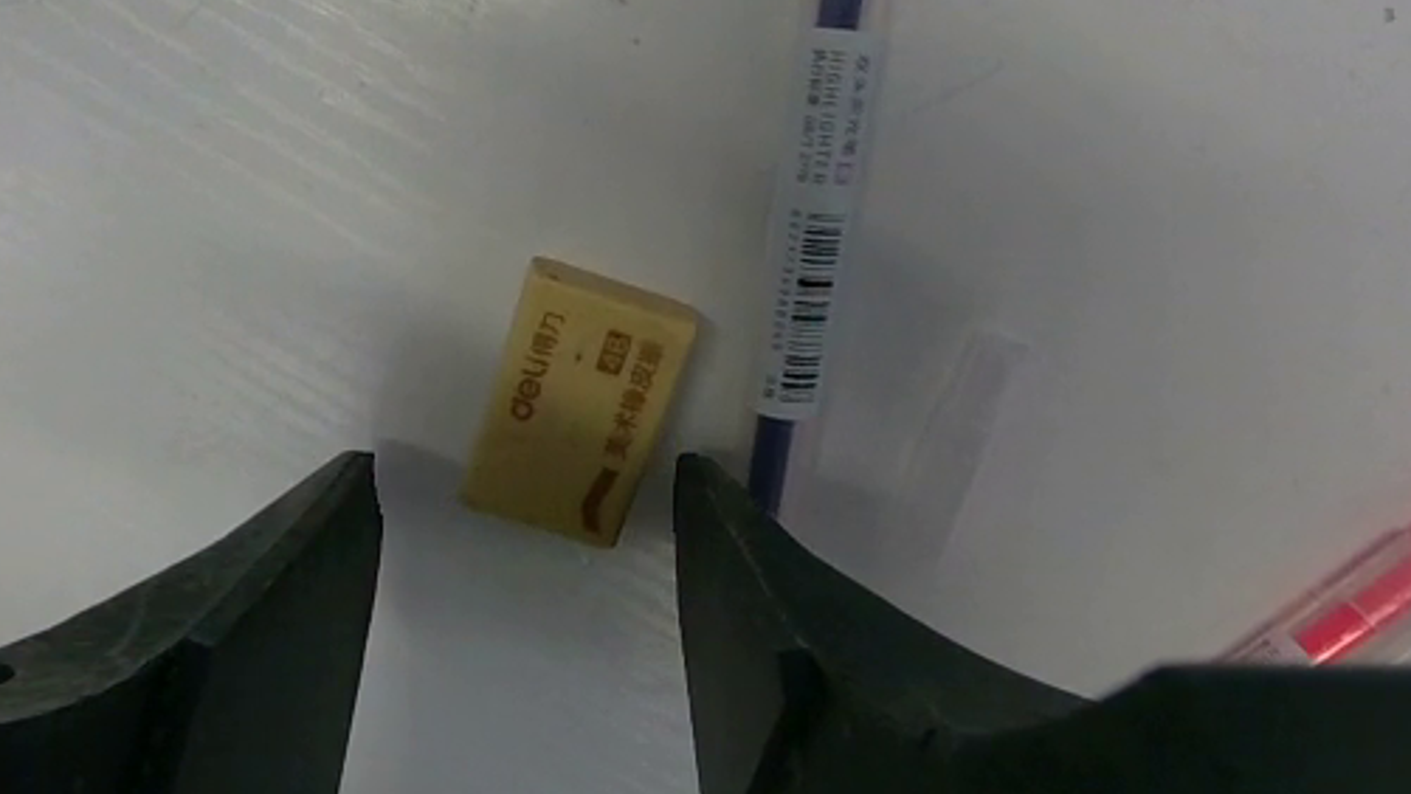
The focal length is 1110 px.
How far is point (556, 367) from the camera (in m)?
0.14
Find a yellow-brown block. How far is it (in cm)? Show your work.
Location: (581, 398)
Endpoints: (544, 528), (619, 283)
Apparent size = sqrt((619 - 544)**2 + (528 - 283)**2) = 256 px
Real size ~ 3.4 cm
Depth = focal length * real size / apparent size = 1110 * 3.4 / 256 = 14.7 cm
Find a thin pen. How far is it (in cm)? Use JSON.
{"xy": [823, 153], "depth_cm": 13.9}
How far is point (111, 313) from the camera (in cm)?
14.9
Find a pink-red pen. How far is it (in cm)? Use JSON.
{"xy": [1364, 589], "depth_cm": 15.3}
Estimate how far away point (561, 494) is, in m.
0.15
